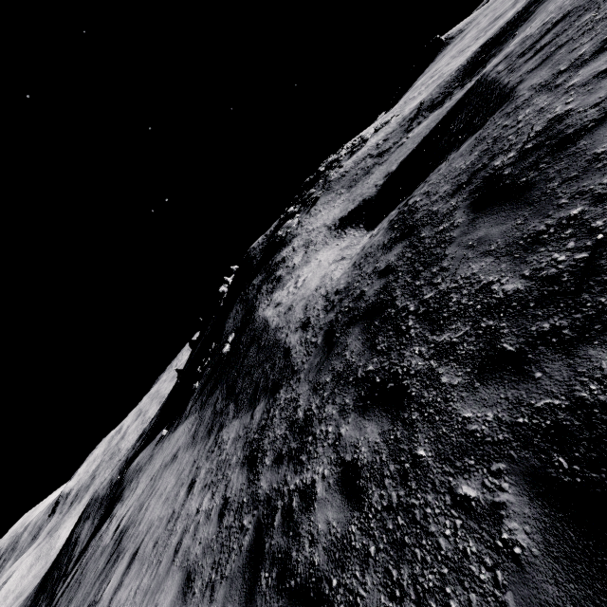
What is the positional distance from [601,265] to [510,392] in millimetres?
1172

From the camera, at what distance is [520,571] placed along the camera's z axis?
65.6 inches

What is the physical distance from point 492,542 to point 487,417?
0.81m

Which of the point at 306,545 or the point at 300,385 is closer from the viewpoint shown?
the point at 306,545

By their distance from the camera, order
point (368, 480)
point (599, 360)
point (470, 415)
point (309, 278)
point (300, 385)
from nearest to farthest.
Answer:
point (599, 360), point (470, 415), point (368, 480), point (300, 385), point (309, 278)

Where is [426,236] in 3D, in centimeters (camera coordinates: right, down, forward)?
(224, -122, 552)

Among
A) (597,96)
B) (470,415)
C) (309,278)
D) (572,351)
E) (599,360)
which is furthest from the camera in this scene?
(309,278)

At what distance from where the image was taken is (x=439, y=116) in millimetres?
15469

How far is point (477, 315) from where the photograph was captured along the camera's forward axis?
314 centimetres

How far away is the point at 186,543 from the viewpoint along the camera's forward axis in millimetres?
6555

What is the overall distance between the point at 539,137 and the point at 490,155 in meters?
1.09

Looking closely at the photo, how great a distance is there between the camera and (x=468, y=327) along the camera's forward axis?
3.15 metres

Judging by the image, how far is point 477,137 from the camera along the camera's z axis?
20.8 feet

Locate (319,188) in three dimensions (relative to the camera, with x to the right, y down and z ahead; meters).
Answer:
(1.66, -12.26, 32.28)

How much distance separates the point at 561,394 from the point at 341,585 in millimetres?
2372

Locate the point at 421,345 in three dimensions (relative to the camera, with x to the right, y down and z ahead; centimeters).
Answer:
(143, 51, 368)

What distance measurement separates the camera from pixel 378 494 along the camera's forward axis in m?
2.88

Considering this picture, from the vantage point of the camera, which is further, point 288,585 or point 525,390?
point 288,585

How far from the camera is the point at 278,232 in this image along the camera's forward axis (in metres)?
32.7

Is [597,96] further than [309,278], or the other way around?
[309,278]

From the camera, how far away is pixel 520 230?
3328 millimetres

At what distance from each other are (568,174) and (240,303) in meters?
28.5

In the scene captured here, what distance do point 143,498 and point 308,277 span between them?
1323 cm
